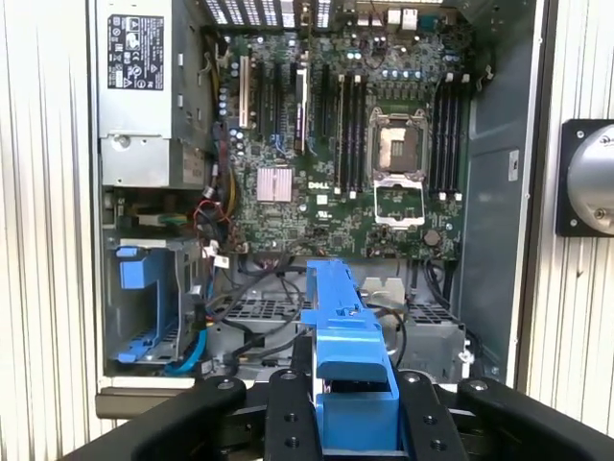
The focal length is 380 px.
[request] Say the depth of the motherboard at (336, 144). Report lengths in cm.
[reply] 49.5
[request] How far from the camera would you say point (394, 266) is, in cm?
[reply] 52.9
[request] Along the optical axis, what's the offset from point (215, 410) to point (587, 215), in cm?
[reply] 41.1
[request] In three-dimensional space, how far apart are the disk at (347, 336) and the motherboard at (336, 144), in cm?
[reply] 41.0
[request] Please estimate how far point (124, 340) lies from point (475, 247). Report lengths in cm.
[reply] 42.4
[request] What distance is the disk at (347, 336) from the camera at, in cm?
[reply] 11.4
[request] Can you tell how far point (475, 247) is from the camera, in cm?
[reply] 47.1
